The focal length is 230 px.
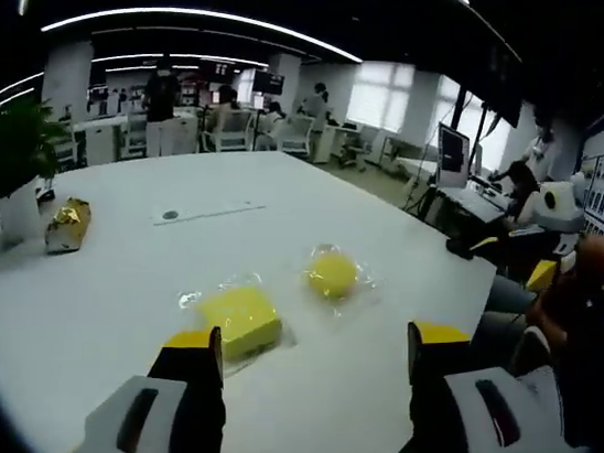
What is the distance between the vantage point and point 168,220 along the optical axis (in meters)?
0.477

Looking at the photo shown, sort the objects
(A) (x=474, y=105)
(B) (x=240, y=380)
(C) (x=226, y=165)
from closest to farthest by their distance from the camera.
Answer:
1. (B) (x=240, y=380)
2. (C) (x=226, y=165)
3. (A) (x=474, y=105)

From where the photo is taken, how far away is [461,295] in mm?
401

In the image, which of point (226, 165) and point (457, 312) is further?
point (226, 165)

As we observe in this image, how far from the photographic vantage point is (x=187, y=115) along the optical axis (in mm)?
2703

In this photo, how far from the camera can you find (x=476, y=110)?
319.2cm

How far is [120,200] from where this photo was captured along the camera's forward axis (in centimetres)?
51.1

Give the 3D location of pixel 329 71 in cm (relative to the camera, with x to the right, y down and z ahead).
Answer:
(70.2, -435.1, 546.6)

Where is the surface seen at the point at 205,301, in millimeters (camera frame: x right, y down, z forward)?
(-123, 95, 268)

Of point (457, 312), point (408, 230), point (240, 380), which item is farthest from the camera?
point (408, 230)

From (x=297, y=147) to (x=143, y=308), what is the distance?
3.176 m

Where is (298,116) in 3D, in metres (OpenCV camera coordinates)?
(-0.068, -1.530, 2.995)

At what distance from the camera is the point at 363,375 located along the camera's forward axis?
247 millimetres

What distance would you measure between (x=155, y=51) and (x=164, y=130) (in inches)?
153.00

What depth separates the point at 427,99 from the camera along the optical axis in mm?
3909

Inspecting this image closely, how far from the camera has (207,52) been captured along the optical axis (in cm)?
453.0

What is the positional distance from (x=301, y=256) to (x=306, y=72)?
7.273 meters

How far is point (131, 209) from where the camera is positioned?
48.2 cm

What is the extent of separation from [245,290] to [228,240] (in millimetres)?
185

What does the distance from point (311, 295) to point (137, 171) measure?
2.608 feet

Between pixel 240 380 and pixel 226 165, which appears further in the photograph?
pixel 226 165

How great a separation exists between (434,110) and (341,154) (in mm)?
2303

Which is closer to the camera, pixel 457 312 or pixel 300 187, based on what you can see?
pixel 457 312
